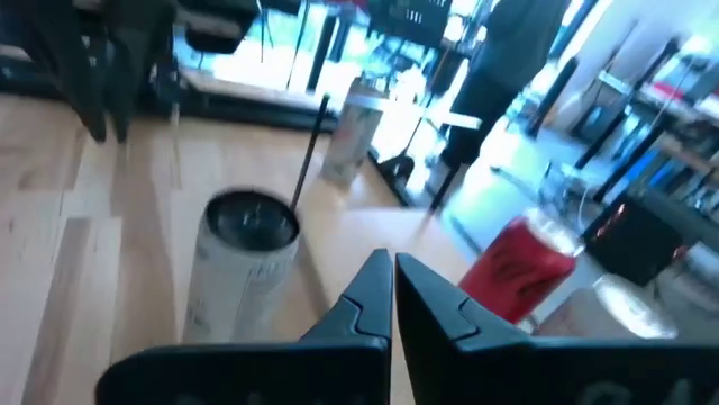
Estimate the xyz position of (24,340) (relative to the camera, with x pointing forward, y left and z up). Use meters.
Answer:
(0.255, 0.242, -0.096)

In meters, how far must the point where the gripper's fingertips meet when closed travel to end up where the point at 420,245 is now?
0.33

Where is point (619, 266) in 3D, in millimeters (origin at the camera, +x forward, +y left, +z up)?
(2474, -1734, -428)

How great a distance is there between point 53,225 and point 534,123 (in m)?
4.95

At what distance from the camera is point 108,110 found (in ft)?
0.63

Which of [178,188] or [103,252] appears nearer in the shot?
[103,252]

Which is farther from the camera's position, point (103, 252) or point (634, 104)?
point (634, 104)

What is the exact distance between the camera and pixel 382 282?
0.263ft

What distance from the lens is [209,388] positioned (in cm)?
3.5

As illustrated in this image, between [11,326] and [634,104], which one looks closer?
[11,326]

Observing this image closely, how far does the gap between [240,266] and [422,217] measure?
330 millimetres

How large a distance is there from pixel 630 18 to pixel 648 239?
3.44 meters

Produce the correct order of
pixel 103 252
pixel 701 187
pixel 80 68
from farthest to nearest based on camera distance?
pixel 701 187 → pixel 103 252 → pixel 80 68

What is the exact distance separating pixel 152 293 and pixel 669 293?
317.9 cm

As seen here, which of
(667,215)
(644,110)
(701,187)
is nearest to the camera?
(667,215)

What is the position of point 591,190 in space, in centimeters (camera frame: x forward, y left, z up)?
(320.8, -199.5, 11.3)

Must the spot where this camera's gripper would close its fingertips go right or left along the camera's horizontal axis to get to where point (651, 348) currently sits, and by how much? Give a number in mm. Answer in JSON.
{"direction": "right", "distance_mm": 17}

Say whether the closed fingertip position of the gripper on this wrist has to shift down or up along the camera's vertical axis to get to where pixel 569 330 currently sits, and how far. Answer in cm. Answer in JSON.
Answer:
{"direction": "down", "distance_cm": 7.4}

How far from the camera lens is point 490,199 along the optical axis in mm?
2752

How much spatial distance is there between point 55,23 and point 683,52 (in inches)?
141.60

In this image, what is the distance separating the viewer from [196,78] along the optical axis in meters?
0.63

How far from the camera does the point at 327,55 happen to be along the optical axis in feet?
8.85

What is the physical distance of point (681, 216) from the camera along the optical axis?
2221mm

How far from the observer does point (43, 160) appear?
387 millimetres

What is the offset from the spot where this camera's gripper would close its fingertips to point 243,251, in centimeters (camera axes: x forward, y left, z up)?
(7.9, 7.4, -0.6)

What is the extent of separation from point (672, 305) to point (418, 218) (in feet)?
9.11

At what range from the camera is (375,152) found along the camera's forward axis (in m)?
0.66
